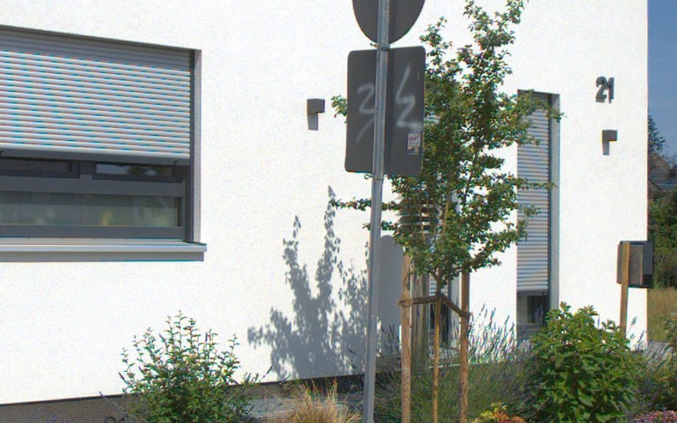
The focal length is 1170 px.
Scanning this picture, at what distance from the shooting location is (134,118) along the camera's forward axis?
8287mm

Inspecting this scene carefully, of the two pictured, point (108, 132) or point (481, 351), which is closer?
point (108, 132)

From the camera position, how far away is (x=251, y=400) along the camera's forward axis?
755 centimetres

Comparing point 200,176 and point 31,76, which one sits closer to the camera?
point 31,76

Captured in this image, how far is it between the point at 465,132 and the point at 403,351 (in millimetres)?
2076

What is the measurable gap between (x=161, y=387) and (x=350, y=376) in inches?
96.7

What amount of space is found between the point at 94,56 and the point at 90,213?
1047 mm

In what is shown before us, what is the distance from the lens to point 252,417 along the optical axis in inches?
290

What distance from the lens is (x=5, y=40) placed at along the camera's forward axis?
25.1ft

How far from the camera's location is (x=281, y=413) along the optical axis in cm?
781

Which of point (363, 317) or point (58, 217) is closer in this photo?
point (58, 217)

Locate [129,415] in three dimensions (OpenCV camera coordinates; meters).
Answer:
(-1.44, 1.34, 8.00)

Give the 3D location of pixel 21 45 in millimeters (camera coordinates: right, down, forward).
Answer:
(-2123, -1057, 7758)

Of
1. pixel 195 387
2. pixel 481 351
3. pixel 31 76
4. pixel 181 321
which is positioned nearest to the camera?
pixel 195 387

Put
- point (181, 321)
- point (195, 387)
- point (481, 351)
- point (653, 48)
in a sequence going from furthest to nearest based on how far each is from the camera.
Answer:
point (653, 48)
point (481, 351)
point (181, 321)
point (195, 387)

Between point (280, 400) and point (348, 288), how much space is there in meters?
1.70

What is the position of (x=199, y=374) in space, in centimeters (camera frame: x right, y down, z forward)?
(-85, 94, 707)

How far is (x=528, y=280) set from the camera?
36.0 feet

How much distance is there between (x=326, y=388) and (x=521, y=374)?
5.19 ft

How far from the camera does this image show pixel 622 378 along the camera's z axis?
331 inches

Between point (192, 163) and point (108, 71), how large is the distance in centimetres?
91

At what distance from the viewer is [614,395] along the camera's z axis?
8.39 m

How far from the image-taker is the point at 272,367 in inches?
350
